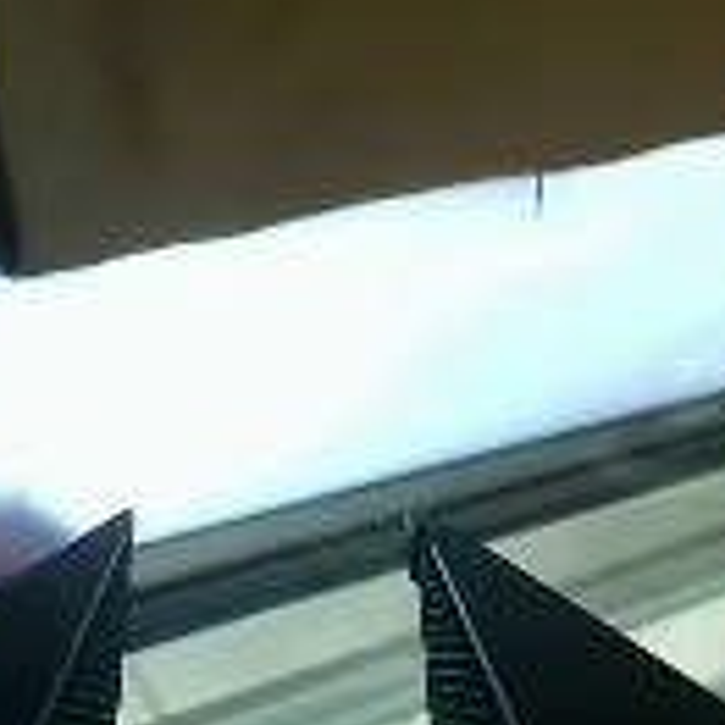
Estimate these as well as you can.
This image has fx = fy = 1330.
The surface at x=451, y=428 is how far from the camera in cm? Round it. Return JSON.
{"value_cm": 44}
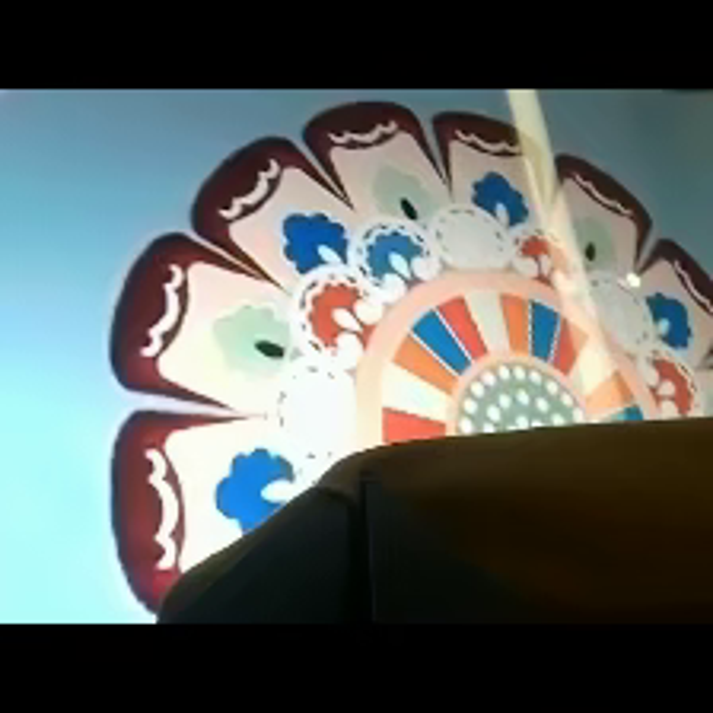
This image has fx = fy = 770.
The surface at x=208, y=361 is how far from the camera in cm? Round it. Return JSON.
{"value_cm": 39}
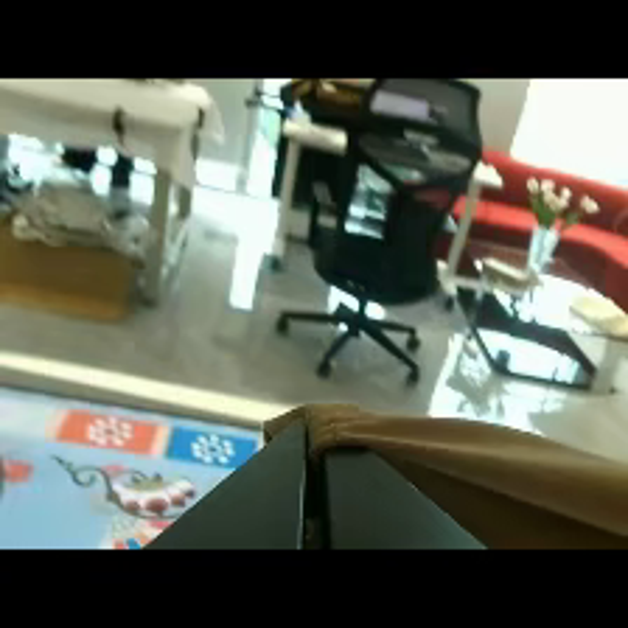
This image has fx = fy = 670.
The surface at x=427, y=96 is how far from the camera in cm? Round it. Return JSON.
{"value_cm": 227}
